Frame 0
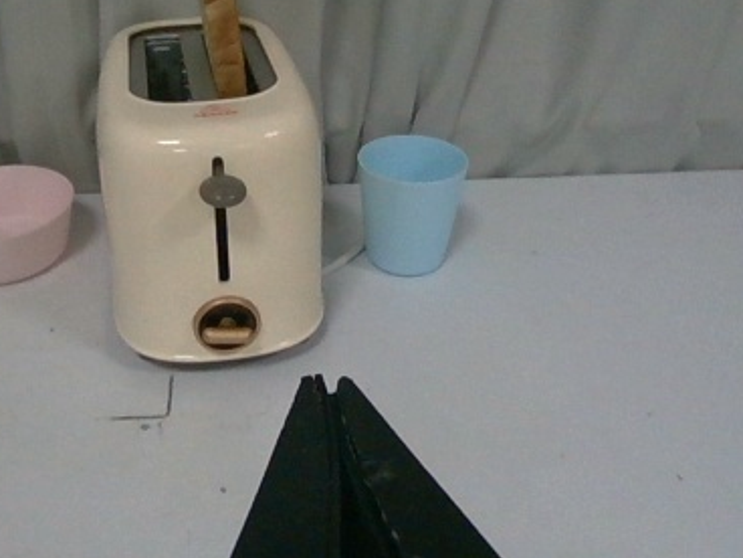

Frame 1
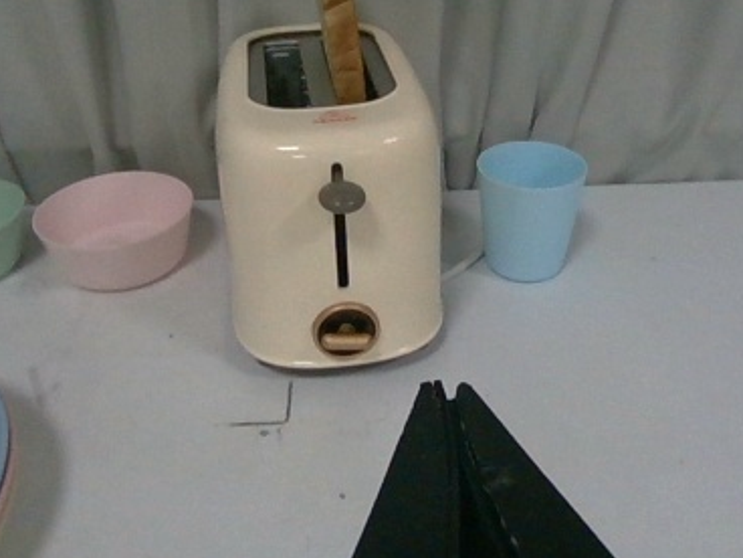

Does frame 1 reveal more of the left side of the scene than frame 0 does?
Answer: yes
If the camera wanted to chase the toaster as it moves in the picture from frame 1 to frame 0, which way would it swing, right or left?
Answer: left
